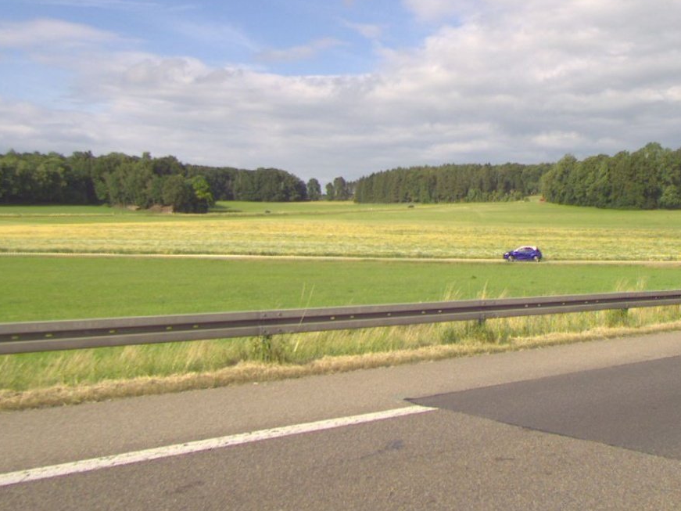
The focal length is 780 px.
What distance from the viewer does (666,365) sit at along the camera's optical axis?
389 inches

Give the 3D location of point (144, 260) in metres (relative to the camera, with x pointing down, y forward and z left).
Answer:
(0.53, 81.38, 19.90)

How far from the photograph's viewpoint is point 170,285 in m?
50.8

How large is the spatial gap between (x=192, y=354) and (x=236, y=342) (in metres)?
4.85

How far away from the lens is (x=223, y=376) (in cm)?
904

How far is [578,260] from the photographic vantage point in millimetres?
73322

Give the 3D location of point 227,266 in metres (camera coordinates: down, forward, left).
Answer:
(0.96, 74.45, 10.54)

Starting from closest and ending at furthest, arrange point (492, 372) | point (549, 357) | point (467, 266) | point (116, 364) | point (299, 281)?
point (492, 372) → point (549, 357) → point (116, 364) → point (299, 281) → point (467, 266)

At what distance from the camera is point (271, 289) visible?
1849 inches

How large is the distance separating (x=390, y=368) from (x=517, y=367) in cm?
163

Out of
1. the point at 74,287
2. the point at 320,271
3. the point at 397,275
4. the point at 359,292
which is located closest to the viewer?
the point at 359,292

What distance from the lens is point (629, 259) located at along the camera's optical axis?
7480 centimetres

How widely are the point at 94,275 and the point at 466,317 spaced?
172 feet

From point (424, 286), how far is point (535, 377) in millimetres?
39810

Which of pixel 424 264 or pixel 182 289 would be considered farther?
pixel 424 264

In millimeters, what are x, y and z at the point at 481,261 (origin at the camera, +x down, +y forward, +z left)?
(596, 75120, -13832)

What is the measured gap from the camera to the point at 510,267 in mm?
69922

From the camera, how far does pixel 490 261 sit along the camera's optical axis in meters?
74.9

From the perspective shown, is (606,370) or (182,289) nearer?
(606,370)

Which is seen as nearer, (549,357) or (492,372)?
(492,372)

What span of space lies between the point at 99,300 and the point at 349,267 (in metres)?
33.2

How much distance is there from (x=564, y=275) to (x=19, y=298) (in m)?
38.5

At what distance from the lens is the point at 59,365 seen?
1264cm
